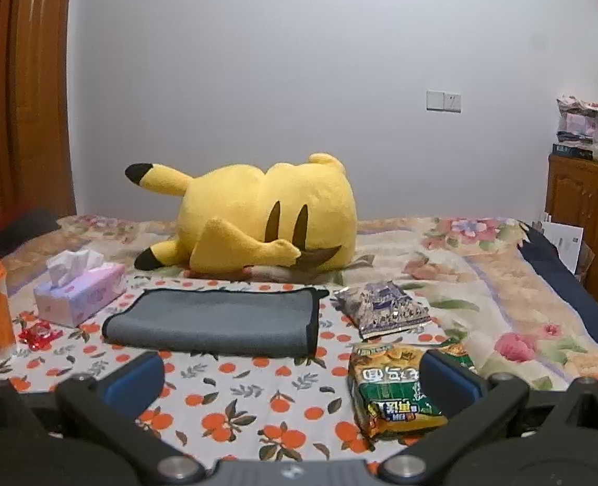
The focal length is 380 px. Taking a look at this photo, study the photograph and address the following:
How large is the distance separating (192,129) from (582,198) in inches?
73.99

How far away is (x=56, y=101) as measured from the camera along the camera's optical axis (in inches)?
67.43

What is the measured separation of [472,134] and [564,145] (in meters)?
0.483

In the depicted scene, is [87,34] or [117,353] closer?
[117,353]

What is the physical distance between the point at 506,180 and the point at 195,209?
1598 millimetres

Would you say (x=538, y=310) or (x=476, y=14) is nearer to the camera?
(x=538, y=310)

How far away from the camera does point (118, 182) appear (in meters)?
1.951

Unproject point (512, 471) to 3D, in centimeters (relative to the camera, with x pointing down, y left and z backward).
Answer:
(3.6, -3.5, -4.8)

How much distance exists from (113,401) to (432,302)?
0.632 metres

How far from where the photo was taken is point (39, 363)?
16.67 inches

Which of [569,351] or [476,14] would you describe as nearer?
[569,351]

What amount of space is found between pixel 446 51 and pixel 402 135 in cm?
48.8

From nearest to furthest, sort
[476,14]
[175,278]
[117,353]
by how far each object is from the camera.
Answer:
1. [117,353]
2. [175,278]
3. [476,14]

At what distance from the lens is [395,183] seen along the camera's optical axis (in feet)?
5.949

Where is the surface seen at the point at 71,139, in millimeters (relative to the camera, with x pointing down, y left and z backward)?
(-616, 1311, -1907)

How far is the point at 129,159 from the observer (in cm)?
190.9

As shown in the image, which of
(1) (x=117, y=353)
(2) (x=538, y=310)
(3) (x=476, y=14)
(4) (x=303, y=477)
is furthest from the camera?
(3) (x=476, y=14)

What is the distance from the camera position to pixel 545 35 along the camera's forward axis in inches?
58.47

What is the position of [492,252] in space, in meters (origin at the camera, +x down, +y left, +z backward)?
(0.020, -0.496, -0.907)

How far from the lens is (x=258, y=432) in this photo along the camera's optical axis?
345 mm

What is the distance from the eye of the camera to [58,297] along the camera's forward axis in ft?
1.695

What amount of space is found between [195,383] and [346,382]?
0.176 metres

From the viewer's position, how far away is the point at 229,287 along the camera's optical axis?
69.6 cm
